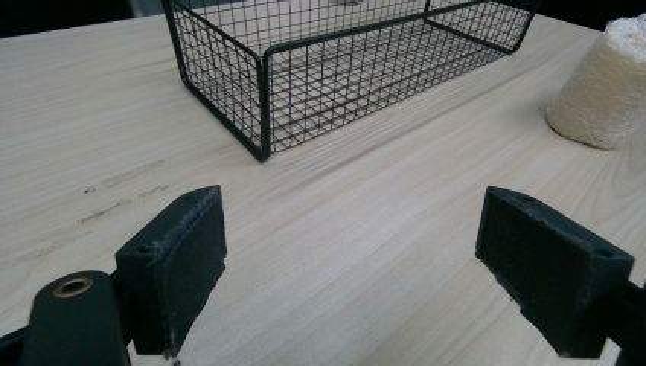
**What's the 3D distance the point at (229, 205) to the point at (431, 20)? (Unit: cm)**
42.7

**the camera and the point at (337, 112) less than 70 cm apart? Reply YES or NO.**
YES

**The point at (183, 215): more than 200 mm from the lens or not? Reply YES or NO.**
NO

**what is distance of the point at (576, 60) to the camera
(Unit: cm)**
41.1

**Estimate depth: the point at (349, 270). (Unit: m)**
0.182

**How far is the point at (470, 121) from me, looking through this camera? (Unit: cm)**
29.7

